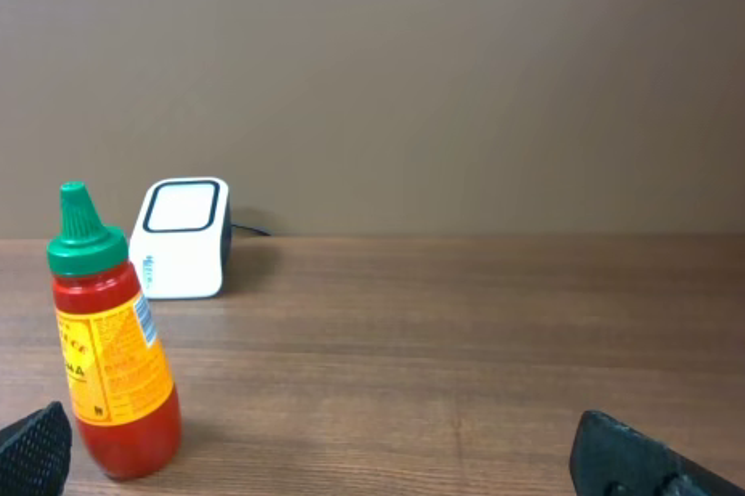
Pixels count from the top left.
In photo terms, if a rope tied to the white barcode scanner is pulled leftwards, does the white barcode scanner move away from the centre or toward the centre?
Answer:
away from the centre
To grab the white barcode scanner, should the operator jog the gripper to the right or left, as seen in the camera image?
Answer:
left
